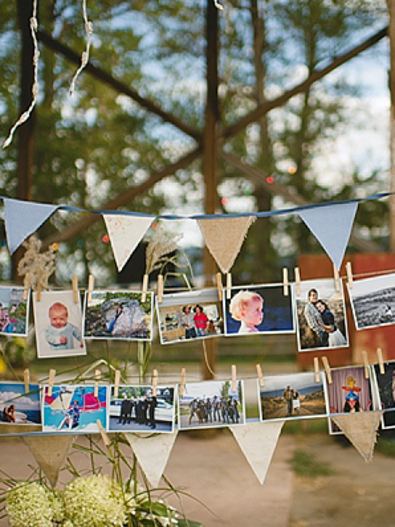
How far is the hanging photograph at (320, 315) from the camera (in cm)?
219.9
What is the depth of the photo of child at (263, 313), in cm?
219.7
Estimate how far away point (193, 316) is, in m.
2.21
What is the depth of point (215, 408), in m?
2.16
